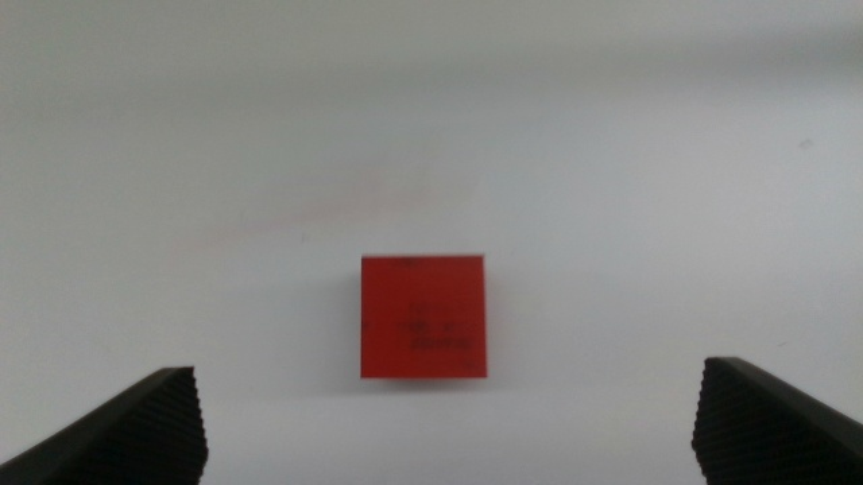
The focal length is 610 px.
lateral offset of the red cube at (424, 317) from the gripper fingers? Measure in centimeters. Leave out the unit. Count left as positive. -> 1.0
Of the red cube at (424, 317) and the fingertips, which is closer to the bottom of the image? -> the fingertips
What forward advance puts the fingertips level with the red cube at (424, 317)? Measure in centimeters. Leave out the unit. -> 13.1
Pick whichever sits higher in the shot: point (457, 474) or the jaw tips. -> the jaw tips
